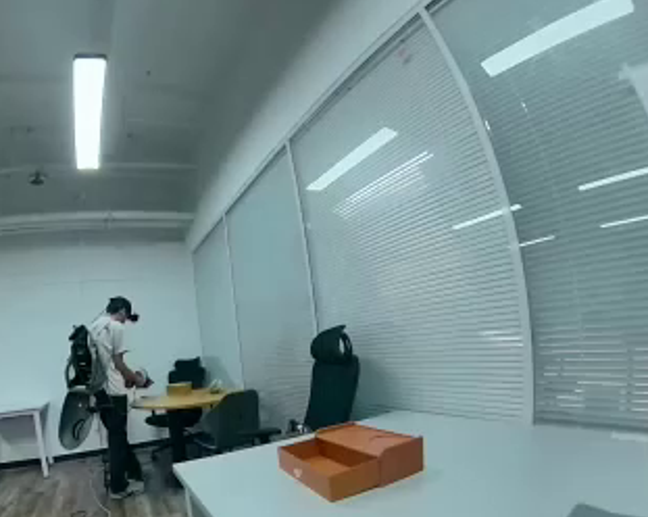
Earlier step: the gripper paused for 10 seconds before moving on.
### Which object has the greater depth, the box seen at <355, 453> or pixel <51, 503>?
I think pixel <51, 503>.

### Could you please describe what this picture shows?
It shows an office-like room with blinds behind glass partitions, an orange box on a white table in front, and a person wearing a cap and backpack standing by a round table in the background.

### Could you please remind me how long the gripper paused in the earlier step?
10 seconds.

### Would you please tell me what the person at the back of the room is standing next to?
A round wooden-topped table.

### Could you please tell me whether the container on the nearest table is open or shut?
It is open.

